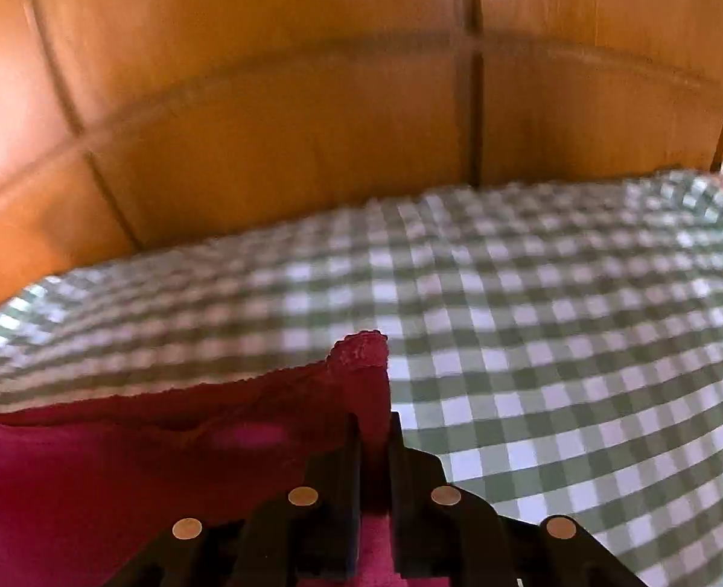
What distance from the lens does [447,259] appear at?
25.0 centimetres

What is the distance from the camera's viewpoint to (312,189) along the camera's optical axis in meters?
0.368

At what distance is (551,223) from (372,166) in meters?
0.177

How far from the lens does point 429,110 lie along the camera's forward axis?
0.316m

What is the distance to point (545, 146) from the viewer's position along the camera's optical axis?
33.6 centimetres

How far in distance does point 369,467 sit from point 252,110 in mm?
318

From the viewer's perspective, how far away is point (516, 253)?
0.251 m

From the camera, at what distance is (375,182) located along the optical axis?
1.204ft

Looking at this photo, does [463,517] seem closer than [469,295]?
Yes

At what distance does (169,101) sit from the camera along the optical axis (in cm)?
28.6

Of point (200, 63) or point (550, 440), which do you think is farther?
point (200, 63)

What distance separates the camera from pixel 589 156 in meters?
0.339

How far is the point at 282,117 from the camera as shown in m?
0.313

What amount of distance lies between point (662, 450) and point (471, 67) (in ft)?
1.081

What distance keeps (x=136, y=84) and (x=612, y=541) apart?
48.1 centimetres

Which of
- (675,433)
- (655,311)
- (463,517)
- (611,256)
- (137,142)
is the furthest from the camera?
(137,142)

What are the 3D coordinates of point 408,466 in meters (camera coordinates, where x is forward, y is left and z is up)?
(0.085, -0.011, -0.042)

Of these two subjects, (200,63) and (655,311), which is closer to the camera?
(655,311)

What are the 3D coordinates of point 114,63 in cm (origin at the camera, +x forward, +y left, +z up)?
(24.5, 23.1, 22.6)

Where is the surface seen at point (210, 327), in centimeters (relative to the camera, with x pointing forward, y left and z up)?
(24.3, 10.4, -2.2)

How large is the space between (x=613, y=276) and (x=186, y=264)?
357 mm

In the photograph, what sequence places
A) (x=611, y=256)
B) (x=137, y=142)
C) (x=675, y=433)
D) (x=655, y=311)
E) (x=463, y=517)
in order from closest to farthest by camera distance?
(x=463, y=517) < (x=675, y=433) < (x=655, y=311) < (x=611, y=256) < (x=137, y=142)

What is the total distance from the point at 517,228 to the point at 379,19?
8.29 inches
